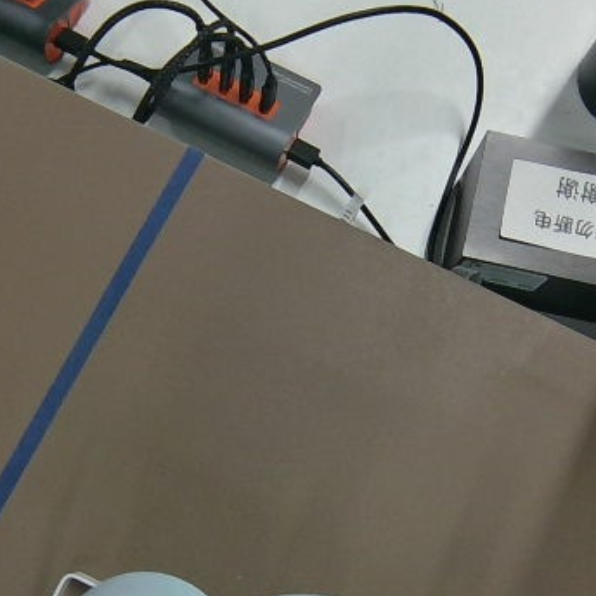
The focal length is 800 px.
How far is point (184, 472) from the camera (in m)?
0.412
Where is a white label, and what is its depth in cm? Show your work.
Pixel: (579, 213)
Edges: (566, 250), (582, 172)
Span in pixels = √((582 − 566)² + (250 − 172)²) = 80 px
Real span ≈ 4.9 cm
Distance = focal length × real span ÷ span in pixels = 800 × 4.9 ÷ 80 = 49.0 cm
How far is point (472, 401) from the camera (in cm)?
41.7
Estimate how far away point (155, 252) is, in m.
0.428
